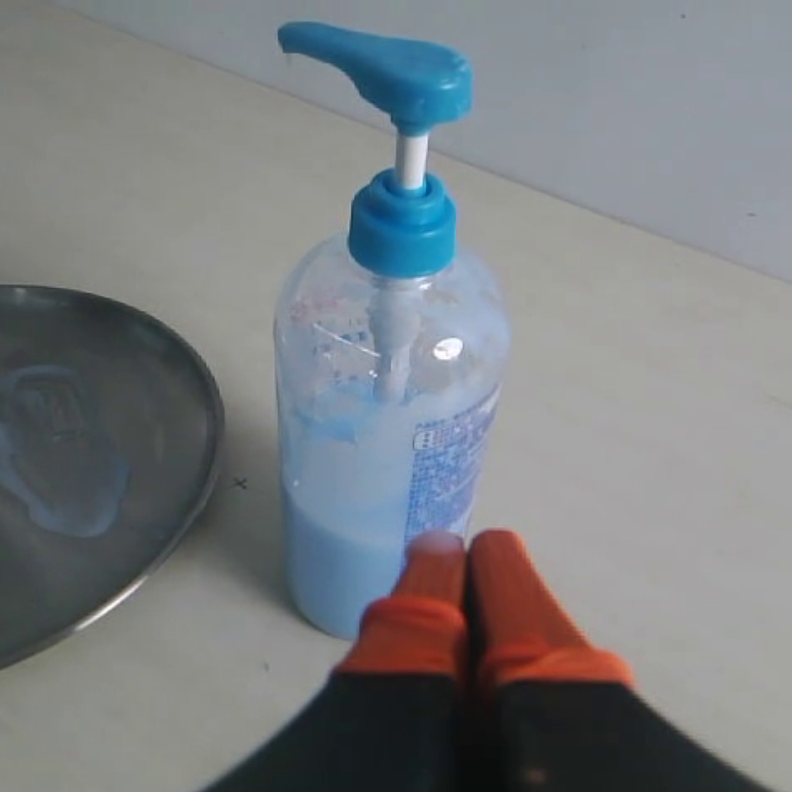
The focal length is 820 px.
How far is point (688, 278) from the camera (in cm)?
61.4
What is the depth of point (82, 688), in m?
0.350
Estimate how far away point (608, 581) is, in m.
0.416
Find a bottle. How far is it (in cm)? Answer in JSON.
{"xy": [390, 320], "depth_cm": 26.7}
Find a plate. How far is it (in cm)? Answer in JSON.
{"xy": [77, 415], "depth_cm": 44.9}
